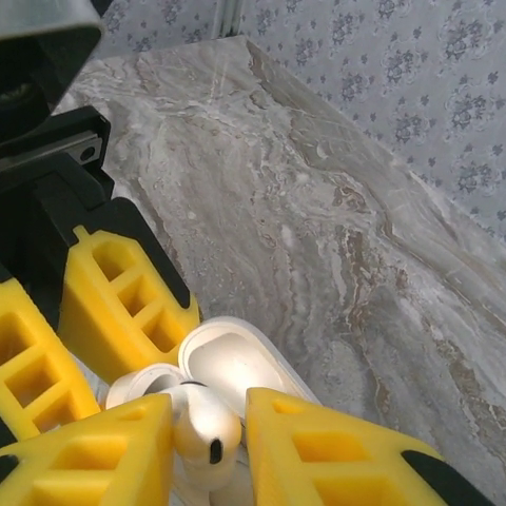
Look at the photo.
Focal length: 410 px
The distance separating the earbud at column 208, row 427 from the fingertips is 0.9 centimetres.
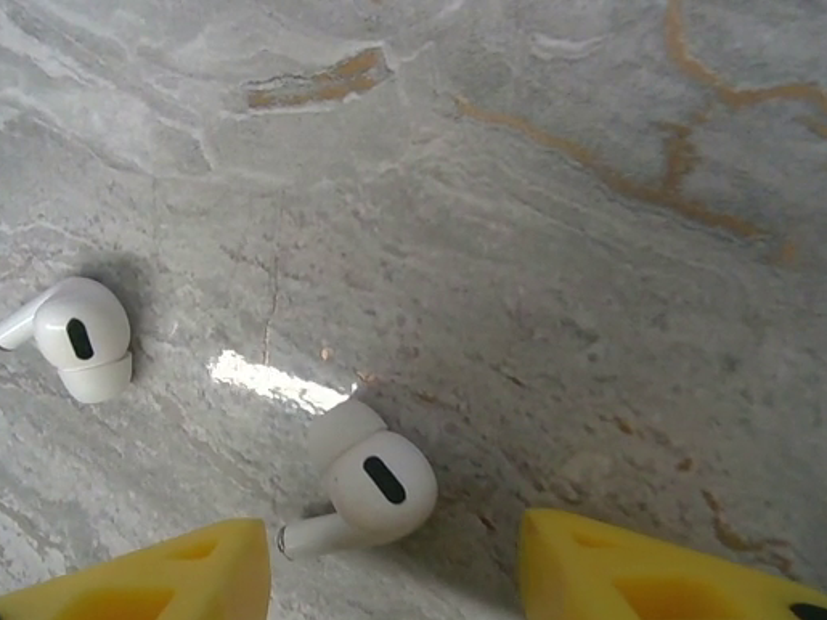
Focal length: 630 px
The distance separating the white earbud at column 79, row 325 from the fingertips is 6.2 centimetres.
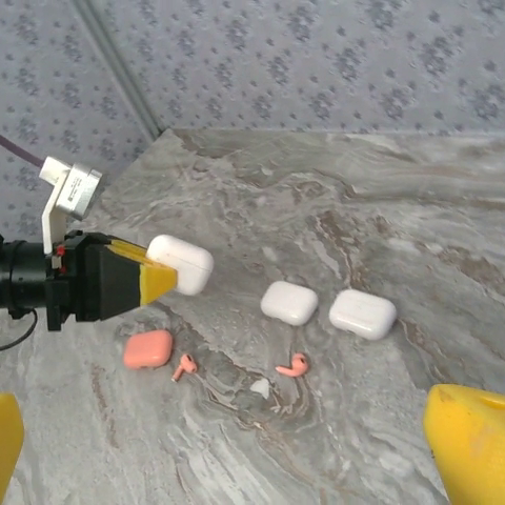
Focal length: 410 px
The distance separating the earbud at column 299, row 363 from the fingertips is 31.9 centimetres.
